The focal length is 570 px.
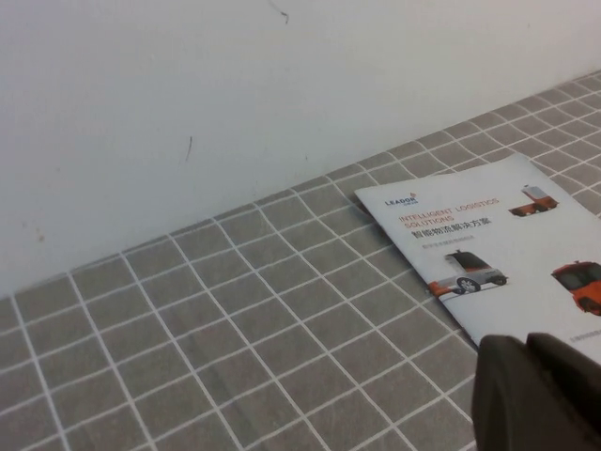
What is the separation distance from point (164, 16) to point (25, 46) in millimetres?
107

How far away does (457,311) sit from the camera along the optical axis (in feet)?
1.578

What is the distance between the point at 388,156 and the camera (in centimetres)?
70.1

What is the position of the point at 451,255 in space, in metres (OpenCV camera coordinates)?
(0.147, 0.021, 0.542)

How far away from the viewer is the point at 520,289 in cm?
50.3

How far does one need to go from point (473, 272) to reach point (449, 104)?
30.3cm

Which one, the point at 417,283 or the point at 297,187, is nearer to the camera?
the point at 417,283

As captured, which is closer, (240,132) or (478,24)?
(240,132)

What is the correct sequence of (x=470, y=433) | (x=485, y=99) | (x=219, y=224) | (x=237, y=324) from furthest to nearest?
(x=485, y=99), (x=219, y=224), (x=237, y=324), (x=470, y=433)

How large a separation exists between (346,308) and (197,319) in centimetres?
12.7

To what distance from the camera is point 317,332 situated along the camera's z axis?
46.8 cm

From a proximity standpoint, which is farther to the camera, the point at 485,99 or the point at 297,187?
the point at 485,99

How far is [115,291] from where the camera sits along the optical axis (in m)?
0.506

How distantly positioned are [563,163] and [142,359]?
540 millimetres

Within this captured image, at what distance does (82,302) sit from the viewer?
0.495 meters

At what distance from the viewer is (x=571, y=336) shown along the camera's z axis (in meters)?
0.458

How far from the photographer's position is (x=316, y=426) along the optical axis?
1.298 ft

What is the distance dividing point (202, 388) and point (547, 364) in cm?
35.7

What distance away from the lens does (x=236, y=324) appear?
0.475 m

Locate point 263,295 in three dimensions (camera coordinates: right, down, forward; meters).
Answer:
(-0.030, 0.056, 0.503)

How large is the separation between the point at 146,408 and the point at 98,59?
0.870 feet

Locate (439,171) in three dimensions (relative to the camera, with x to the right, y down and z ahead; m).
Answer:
(0.168, -0.073, 0.672)

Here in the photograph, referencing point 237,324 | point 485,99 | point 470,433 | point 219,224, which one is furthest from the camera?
point 485,99
